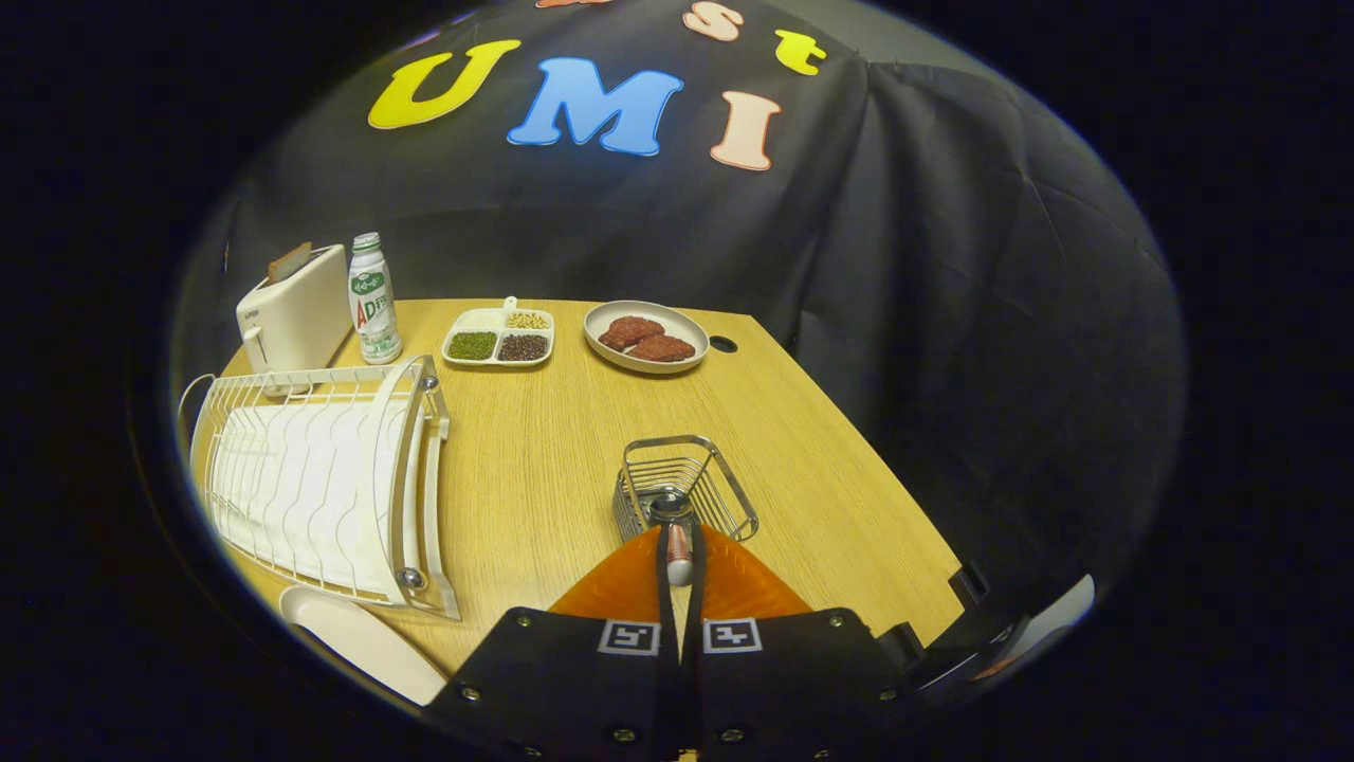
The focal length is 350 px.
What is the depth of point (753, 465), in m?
0.389
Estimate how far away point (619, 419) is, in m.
0.396
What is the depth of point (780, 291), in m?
0.923
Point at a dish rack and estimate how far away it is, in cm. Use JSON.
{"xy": [670, 488], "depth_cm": 29.6}
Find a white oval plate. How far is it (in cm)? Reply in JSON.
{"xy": [679, 326], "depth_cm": 58.5}
